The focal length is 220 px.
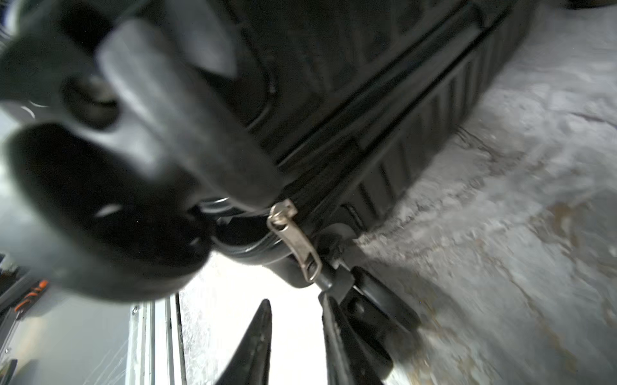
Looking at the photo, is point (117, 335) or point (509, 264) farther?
point (117, 335)

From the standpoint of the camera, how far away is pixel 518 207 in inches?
6.30

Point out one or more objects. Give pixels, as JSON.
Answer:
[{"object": "blurred caster wheel", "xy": [100, 199]}, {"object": "zipper track", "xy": [367, 133]}]

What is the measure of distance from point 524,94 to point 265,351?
283 millimetres

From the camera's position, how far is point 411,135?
0.131 m

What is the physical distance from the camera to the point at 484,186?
17.8cm

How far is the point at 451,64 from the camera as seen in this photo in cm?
11.7

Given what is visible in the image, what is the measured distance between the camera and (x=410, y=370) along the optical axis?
0.147 metres

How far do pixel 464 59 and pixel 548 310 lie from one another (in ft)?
0.483

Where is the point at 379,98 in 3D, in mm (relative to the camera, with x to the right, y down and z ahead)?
(35, -39, 97)

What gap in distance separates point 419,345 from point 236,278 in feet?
0.662

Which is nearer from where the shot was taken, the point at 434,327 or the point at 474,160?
the point at 434,327

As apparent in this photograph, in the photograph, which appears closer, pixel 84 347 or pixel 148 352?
pixel 148 352

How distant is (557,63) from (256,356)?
1.048 ft

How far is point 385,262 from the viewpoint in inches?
7.41

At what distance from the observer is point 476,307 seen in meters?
0.145

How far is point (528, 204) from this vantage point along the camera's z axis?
0.158 m

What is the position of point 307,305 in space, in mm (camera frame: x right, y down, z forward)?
(5, 103, 206)
